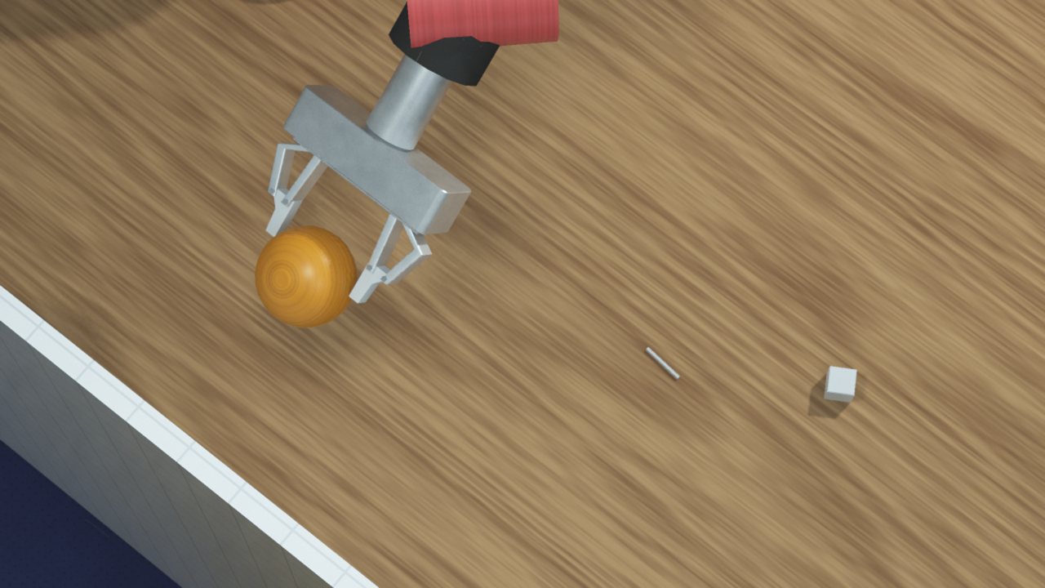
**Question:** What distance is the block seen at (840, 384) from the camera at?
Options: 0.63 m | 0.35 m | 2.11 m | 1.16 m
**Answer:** 2.11 m

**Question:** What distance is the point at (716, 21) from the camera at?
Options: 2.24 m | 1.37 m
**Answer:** 2.24 m

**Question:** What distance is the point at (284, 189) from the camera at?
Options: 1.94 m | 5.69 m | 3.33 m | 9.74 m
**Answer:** 1.94 m

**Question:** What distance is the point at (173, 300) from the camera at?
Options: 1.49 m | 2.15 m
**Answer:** 2.15 m

